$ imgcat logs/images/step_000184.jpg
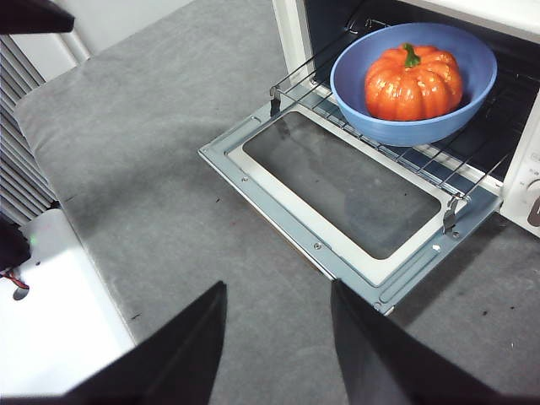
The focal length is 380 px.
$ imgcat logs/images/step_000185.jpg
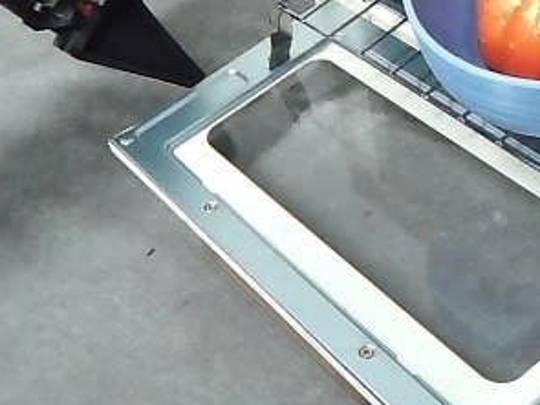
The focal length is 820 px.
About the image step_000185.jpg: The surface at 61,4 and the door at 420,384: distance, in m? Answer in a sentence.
distance from the surface at 61,4 to the door at 420,384 is roughly 0.261 meters
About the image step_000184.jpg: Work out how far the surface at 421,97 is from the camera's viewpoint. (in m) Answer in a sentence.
From where the picture was taken, the surface at 421,97 is about 0.312 meters away.
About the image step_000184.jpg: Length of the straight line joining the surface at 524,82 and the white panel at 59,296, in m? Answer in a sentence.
distance from the surface at 524,82 to the white panel at 59,296 is roughly 0.494 meters
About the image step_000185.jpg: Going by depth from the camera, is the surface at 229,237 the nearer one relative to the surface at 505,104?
no
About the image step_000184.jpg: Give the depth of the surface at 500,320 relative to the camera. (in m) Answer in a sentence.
The distance between the lens and the surface at 500,320 is 0.317 meters.
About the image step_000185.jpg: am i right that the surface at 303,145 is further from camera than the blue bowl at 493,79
yes
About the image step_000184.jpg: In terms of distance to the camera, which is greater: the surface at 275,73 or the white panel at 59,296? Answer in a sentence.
Of the two, the surface at 275,73 and the white panel at 59,296, the farther is the surface at 275,73.
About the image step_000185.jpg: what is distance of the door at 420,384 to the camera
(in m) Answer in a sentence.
The door at 420,384 sits 0.330 meters from the camera.
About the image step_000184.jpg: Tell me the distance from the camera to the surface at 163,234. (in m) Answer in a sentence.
Looking through the camera, the surface at 163,234 is about 0.445 meters away.
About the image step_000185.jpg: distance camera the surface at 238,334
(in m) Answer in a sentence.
The distance between the lens and the surface at 238,334 is 0.412 meters.
